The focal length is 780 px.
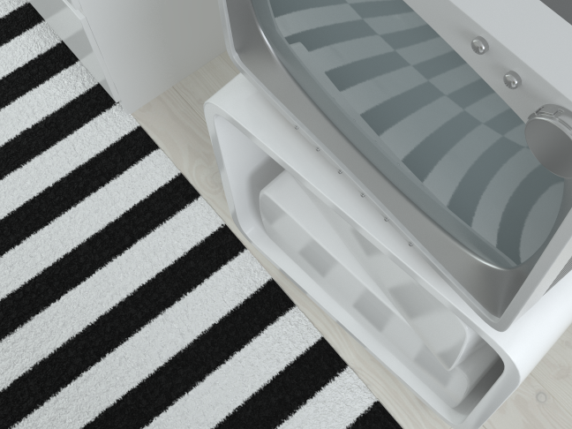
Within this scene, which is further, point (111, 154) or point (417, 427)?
point (111, 154)

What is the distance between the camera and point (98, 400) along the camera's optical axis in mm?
1218

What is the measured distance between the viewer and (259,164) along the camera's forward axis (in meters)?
1.10

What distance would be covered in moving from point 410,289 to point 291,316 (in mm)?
418

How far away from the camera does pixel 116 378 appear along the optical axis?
4.04ft

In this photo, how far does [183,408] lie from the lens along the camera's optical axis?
47.5 inches

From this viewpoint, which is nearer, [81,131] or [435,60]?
[435,60]

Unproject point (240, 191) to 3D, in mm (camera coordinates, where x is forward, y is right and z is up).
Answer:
(1118, -65, 32)

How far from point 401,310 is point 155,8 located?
2.14 feet

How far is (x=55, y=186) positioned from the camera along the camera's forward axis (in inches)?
54.3

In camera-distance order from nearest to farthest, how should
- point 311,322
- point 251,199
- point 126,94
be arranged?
point 251,199
point 311,322
point 126,94

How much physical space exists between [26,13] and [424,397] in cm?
106

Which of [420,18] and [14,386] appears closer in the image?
[420,18]

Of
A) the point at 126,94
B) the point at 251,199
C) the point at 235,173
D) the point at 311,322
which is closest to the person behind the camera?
the point at 235,173

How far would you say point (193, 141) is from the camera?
141 cm

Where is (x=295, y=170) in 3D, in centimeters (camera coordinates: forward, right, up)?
(83, 1, 5)

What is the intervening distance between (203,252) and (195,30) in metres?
0.40

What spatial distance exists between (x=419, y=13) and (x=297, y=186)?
0.58 m

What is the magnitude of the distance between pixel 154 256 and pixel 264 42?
59 cm

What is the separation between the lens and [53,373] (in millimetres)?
1239

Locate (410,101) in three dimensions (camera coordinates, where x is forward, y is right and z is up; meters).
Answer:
(0.60, 0.10, 0.09)

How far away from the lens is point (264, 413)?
1.20m

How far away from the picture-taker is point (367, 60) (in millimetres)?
613
